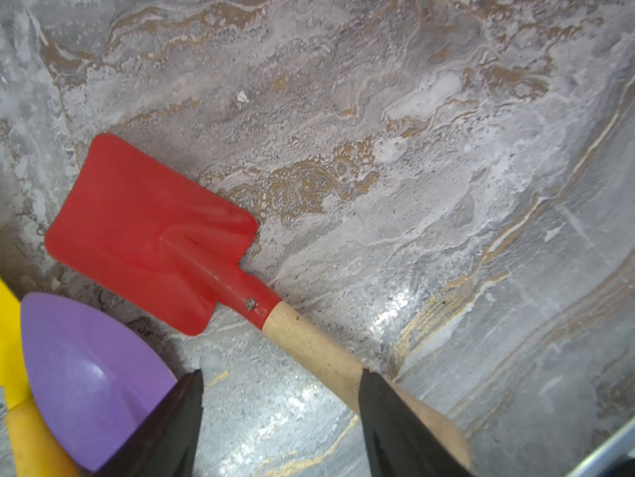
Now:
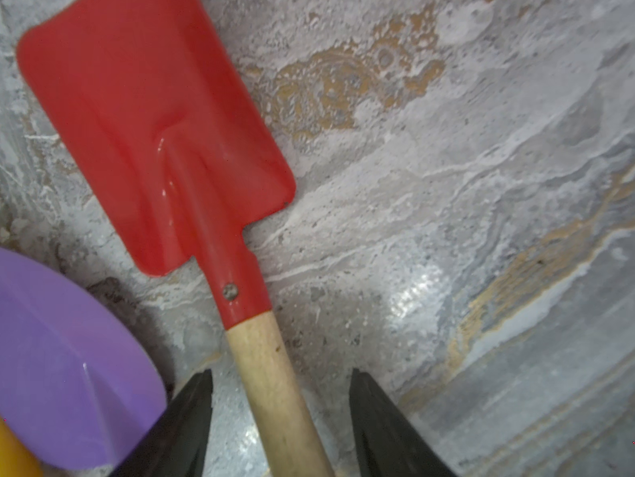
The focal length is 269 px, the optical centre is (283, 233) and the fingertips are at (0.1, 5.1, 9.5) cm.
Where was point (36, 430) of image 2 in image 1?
[78, 441]
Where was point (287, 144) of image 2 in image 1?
[277, 222]
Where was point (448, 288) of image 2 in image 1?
[387, 320]
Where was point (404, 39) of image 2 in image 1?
[353, 157]
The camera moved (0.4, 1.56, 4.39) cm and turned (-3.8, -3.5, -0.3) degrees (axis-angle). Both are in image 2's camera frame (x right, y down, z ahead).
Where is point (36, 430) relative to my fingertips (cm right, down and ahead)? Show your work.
Same point in image 1: (78, 441)
Lens distortion: small
With the camera's turn undone = (78, 441) rotated by (3.8, 3.5, 0.3) degrees = (110, 405)
Parallax in x = 110 − 36 = 74 px
Pixels from centre = 110 − 283 = -173 px
Depth = (focal length × move right − pixels from centre × move ahead) ÷ parallax = (269 × 0.4 − (-173) × 4.39) ÷ 74 = (107.6 − (-759.47)) ÷ 74 = 867.07 ÷ 74 = 11.7 cm
Right of the camera ≈ -10.8 cm
Down from the camera ≈ 8.0 cm
Offset = (right, down, depth) − fingertips = (-10.8, 8.0, 11.7) − (0.1, 5.1, 9.5) = (-10.9, 2.9, 2.2) cm
Between the fingers? no
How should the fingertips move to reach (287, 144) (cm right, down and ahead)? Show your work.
Same point in image 1: (277, 222)
Lens distortion: small, but non-square pixels can throw off triangulation
Depth ≈ 10.0 cm
Right of the camera ≈ 0.1 cm
Down from the camera ≈ -3.1 cm
Offset = (right, down, depth) − fingertips = (0.1, -3.1, 10.0) − (0.1, 5.1, 9.5) = (0.0, -8.2, 0.5) cm
Between the fingers? no
